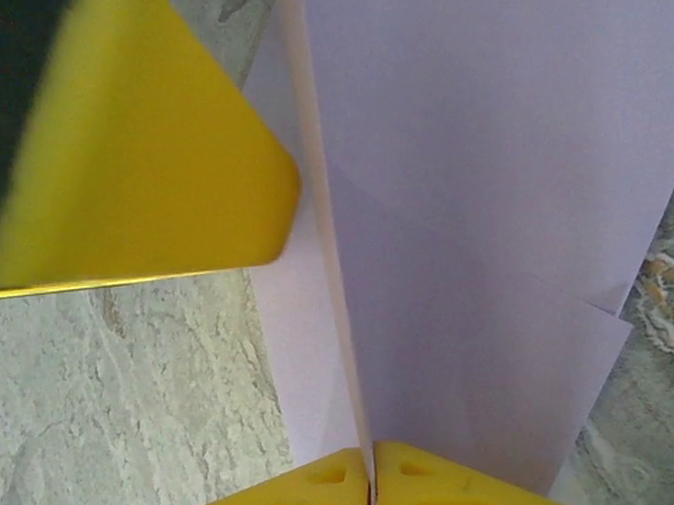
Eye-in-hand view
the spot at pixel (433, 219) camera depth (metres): 0.10
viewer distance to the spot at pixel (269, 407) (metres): 0.12
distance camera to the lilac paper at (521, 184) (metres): 0.09
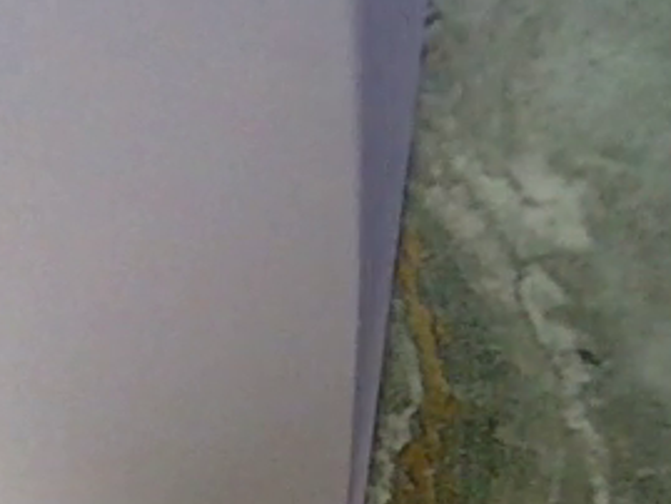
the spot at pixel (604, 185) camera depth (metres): 0.06
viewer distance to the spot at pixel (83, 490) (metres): 0.08
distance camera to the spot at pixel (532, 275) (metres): 0.07
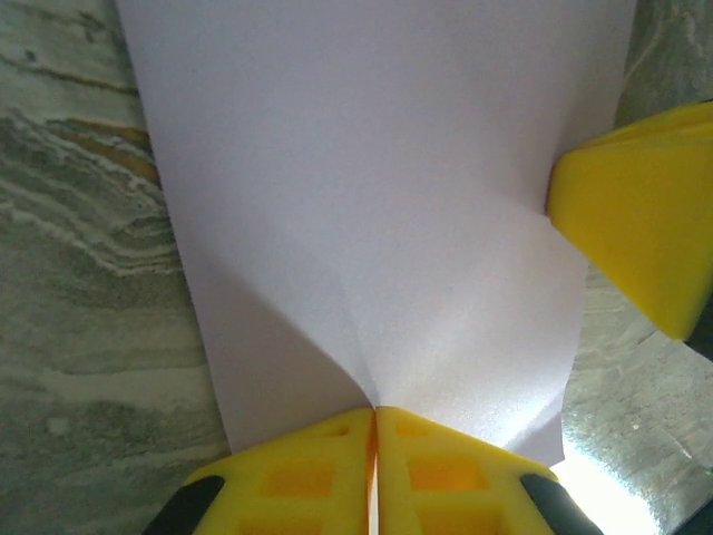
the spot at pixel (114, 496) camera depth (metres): 0.07
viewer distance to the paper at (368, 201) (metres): 0.07
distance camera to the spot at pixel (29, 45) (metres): 0.04
